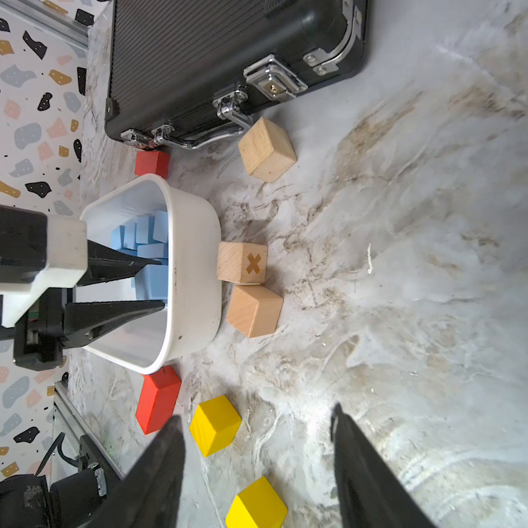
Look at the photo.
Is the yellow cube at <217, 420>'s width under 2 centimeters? no
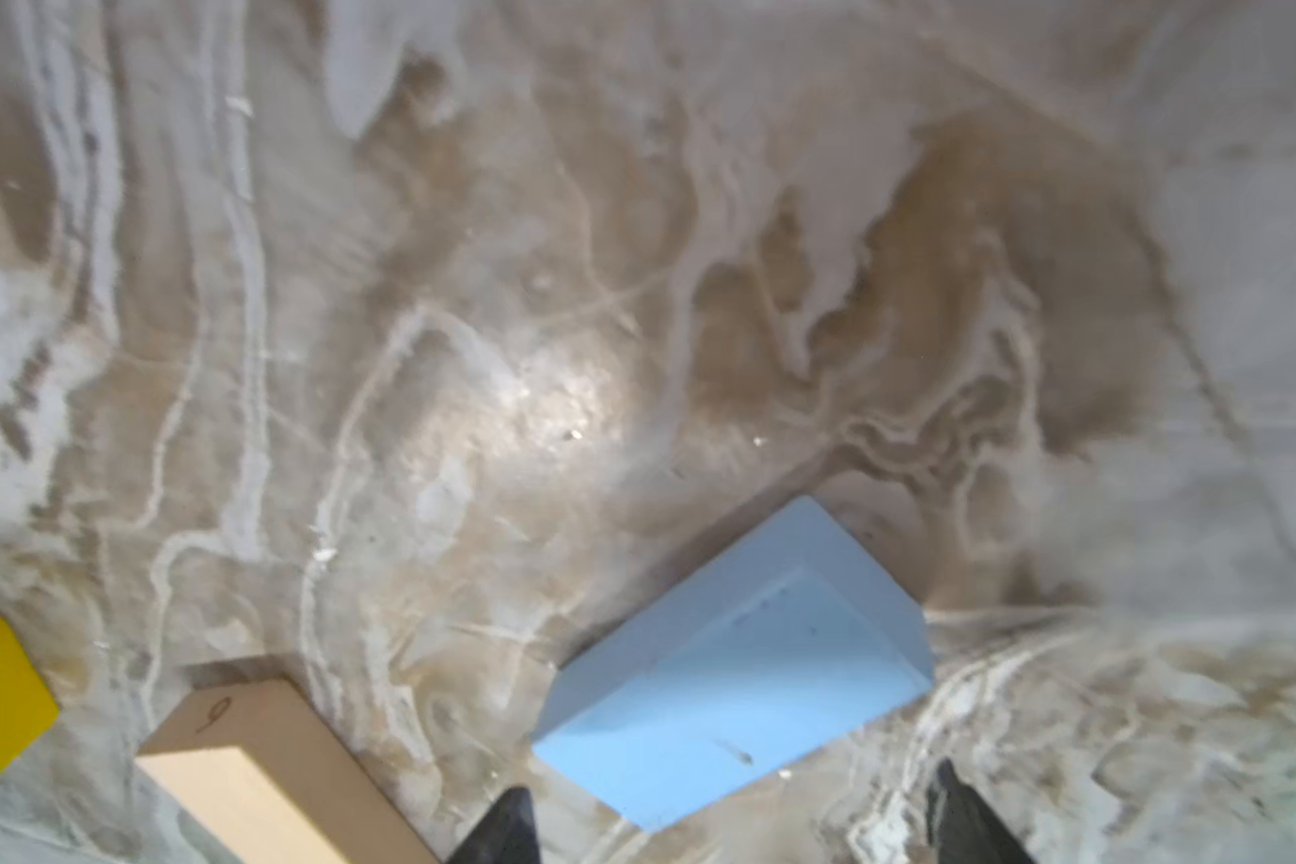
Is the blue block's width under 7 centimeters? yes
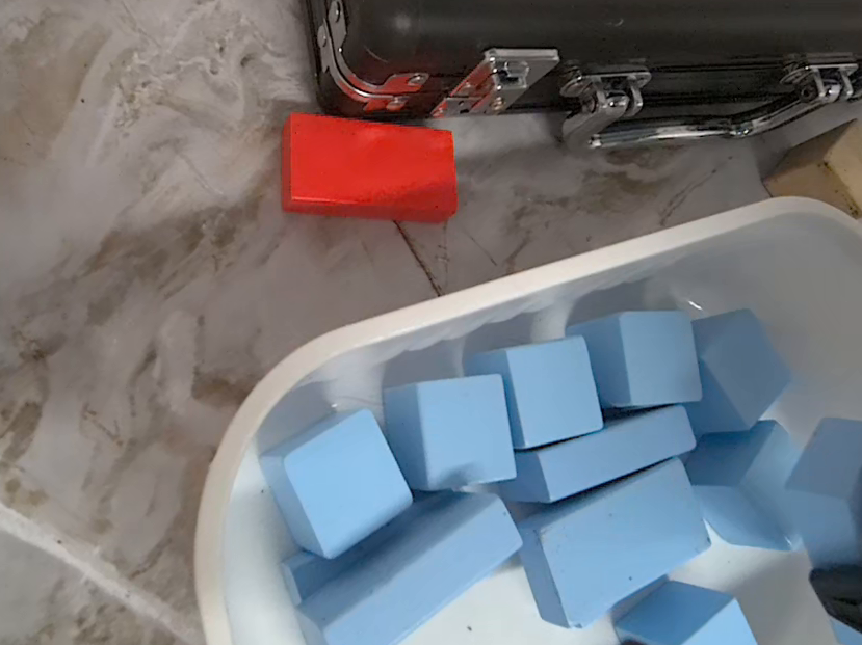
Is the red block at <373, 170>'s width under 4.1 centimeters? yes
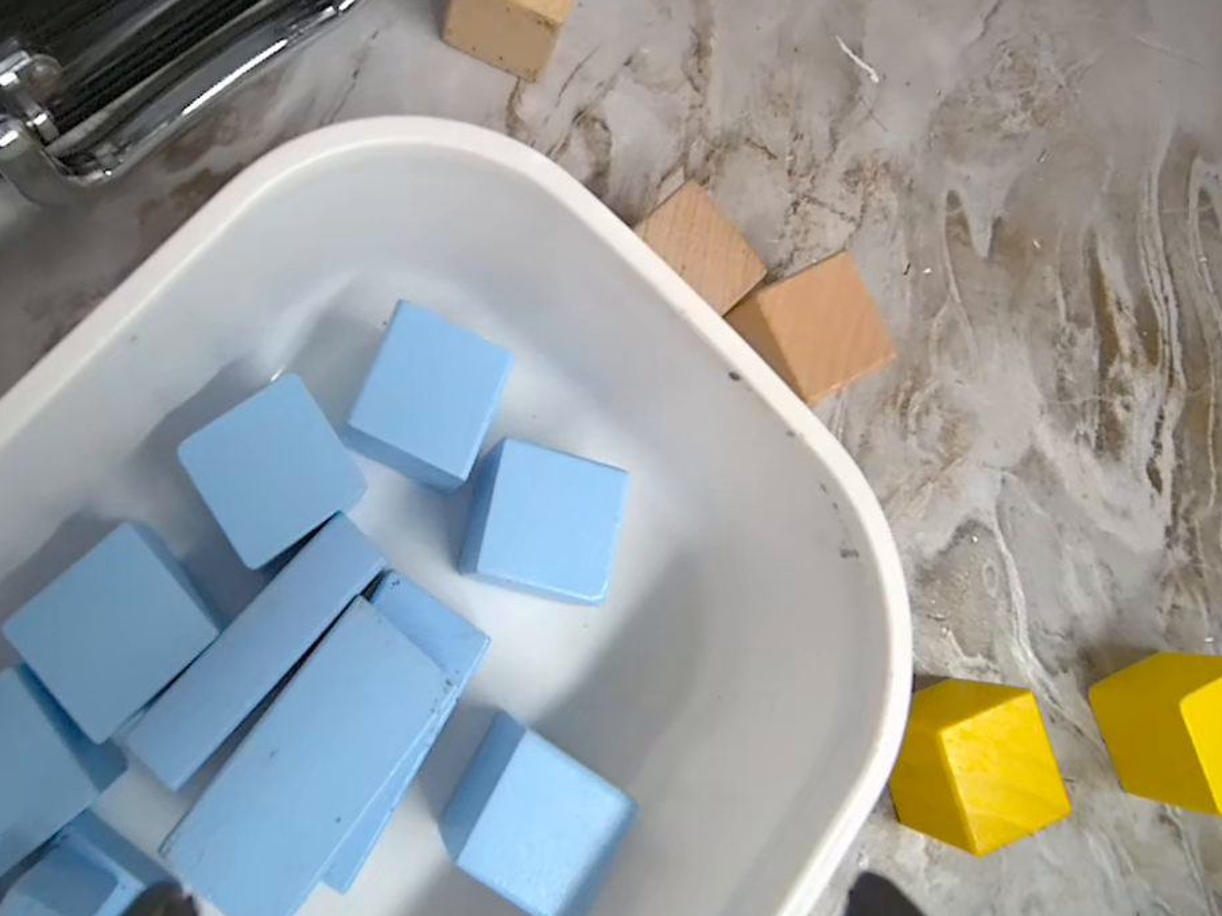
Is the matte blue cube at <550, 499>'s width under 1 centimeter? no
